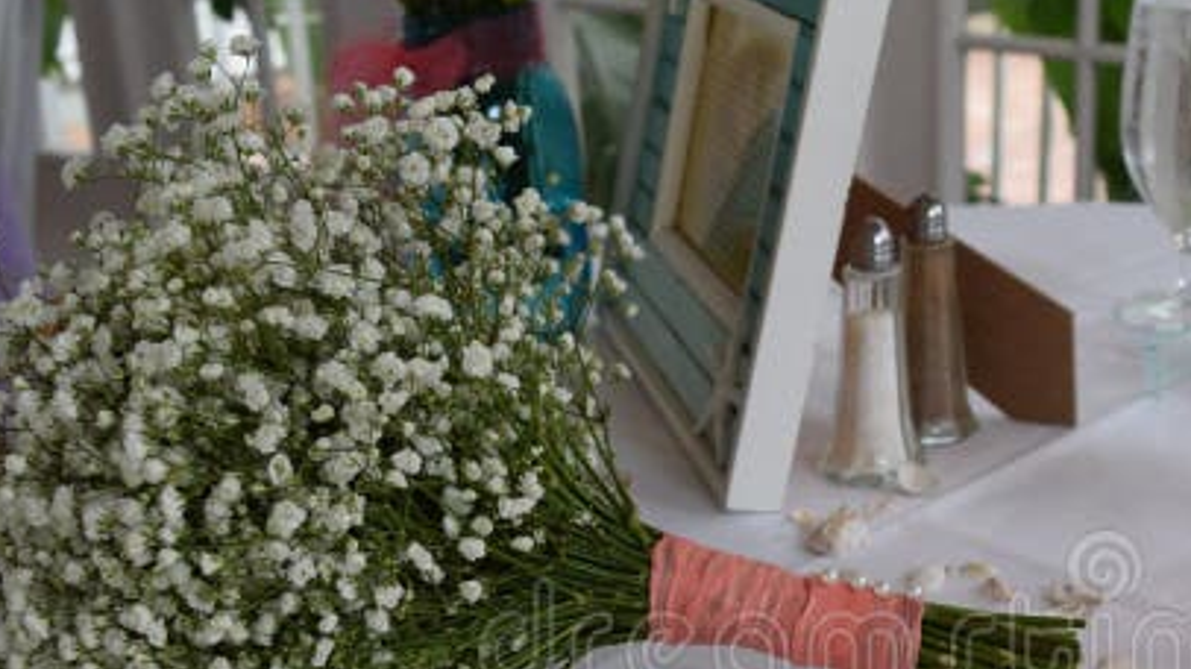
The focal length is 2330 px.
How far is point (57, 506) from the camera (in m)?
0.590
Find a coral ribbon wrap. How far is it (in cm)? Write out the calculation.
Pixel: (781, 614)
Endpoints: (652, 579), (919, 649)
Size in the image = sqrt((919 - 652)^2 + (649 - 579)^2) = 276 px
Real size: about 8.5 cm
Distance from the camera = focal length * real size / size in the image = 2330 * 8.5 / 276 = 71.8 cm
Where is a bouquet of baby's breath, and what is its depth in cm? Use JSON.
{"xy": [306, 512], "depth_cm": 61.5}
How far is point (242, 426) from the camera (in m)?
0.624
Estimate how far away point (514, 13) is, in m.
0.942
